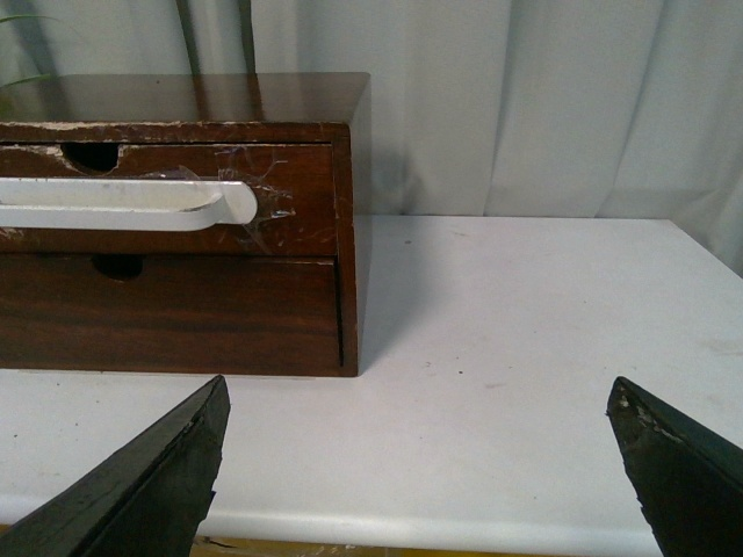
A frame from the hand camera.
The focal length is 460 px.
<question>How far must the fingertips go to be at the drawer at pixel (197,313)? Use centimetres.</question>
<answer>approx. 29.9 centimetres</answer>
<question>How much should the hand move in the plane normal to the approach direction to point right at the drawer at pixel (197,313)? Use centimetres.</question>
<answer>left 14.5 centimetres and down 13.2 centimetres</answer>
